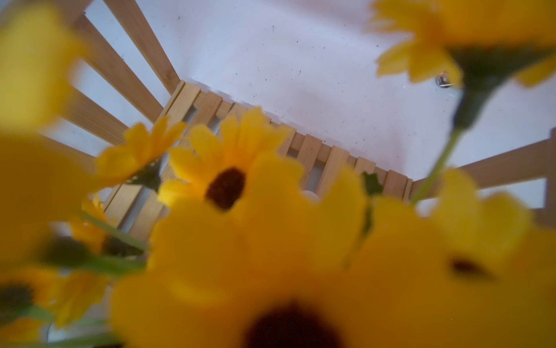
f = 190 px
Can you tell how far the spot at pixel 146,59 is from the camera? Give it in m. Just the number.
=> 0.190
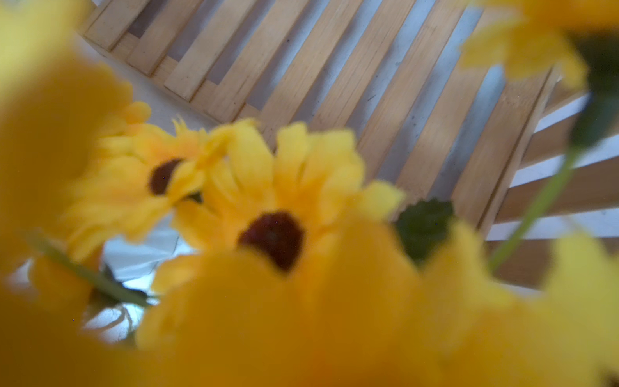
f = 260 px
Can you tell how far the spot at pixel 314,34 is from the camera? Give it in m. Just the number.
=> 0.180
